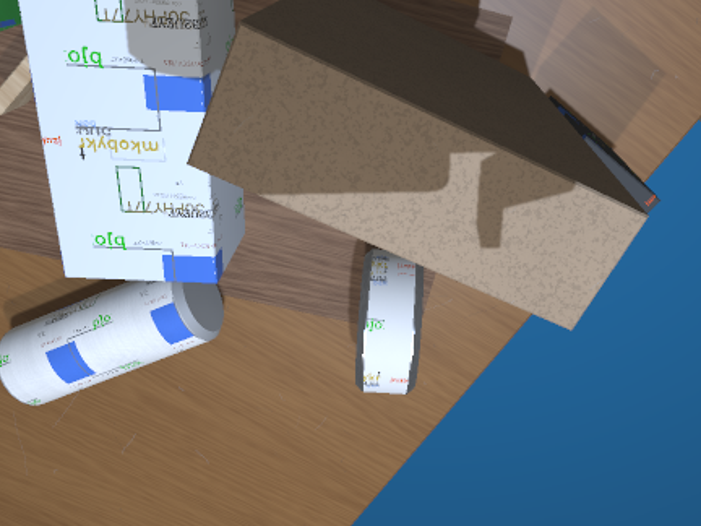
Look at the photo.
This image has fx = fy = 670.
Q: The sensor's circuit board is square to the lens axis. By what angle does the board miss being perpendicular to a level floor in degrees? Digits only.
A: 63
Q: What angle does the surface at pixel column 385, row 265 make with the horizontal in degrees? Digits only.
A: 80
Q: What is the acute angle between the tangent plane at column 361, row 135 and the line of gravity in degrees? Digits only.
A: 90
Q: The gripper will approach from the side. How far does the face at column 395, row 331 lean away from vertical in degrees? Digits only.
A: 66
